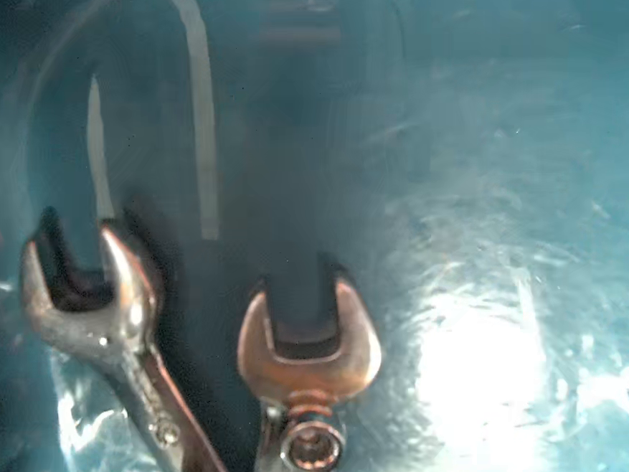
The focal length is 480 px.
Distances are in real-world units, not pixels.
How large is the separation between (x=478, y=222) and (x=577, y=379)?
3.6cm

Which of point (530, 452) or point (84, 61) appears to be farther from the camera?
point (530, 452)

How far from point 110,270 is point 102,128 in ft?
0.080

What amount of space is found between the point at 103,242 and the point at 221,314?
1.01 inches

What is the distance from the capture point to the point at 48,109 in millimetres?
81

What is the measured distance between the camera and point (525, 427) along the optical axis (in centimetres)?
10.0

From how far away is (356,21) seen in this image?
80 millimetres

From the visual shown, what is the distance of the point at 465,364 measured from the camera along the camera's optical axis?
9.6 centimetres

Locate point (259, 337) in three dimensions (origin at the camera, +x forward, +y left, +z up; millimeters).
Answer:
(92, 11, -18)

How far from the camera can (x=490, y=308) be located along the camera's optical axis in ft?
0.307

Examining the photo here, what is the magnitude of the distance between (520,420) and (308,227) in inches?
2.17

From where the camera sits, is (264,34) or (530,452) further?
(530,452)

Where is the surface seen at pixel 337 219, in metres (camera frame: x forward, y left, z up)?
(0.089, -0.004, 0.003)

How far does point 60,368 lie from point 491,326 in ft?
0.280

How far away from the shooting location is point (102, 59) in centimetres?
8.0

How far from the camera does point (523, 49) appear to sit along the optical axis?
0.266ft

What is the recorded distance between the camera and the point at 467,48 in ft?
0.265

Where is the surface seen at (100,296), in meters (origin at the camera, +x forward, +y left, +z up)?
(0.088, 0.041, -0.011)

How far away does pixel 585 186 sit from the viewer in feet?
0.287
